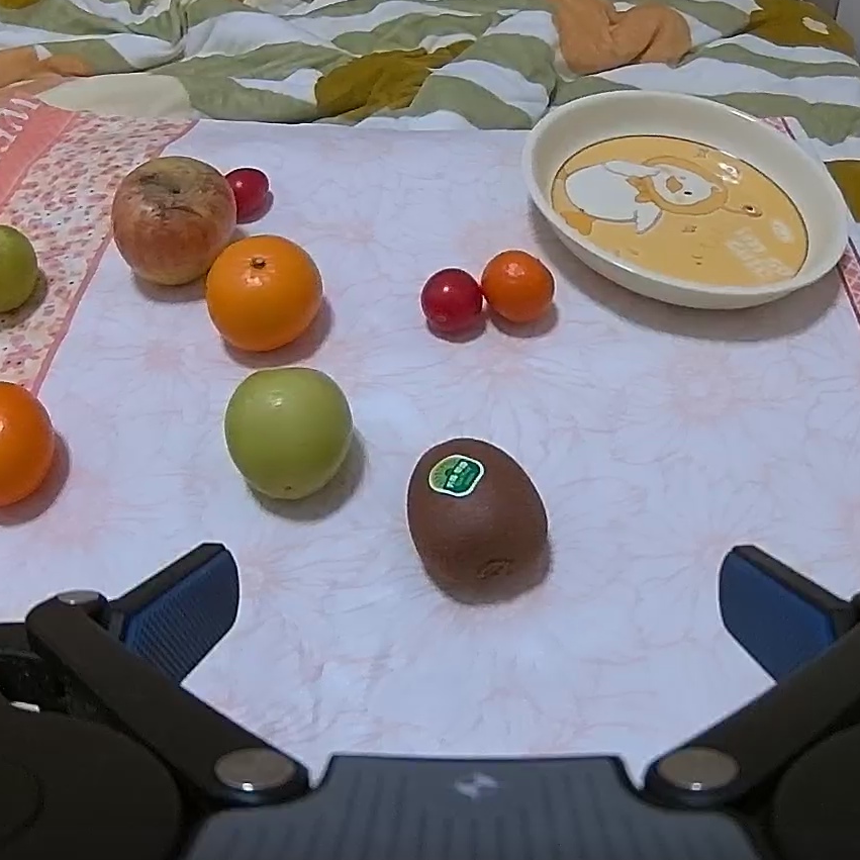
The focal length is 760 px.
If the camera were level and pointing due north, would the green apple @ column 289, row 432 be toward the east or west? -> west
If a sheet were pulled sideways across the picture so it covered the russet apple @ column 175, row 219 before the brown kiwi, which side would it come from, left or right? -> left
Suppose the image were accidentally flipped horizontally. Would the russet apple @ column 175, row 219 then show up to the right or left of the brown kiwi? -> right
